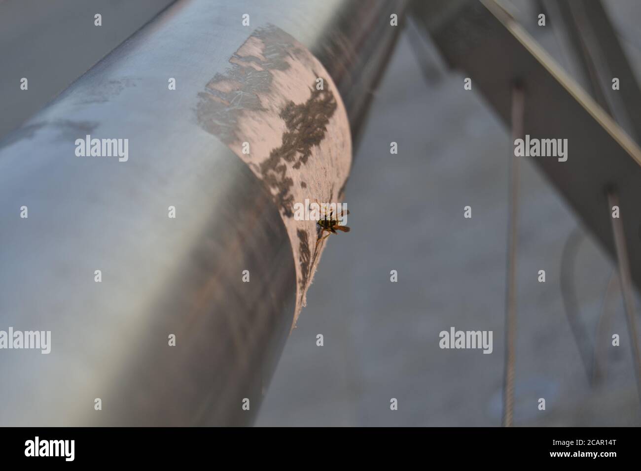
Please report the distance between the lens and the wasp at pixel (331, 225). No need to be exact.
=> 32 centimetres
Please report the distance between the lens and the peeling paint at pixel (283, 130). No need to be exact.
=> 30 centimetres
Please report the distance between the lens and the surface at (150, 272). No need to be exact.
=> 24 centimetres
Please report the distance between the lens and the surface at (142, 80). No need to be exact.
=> 28 centimetres
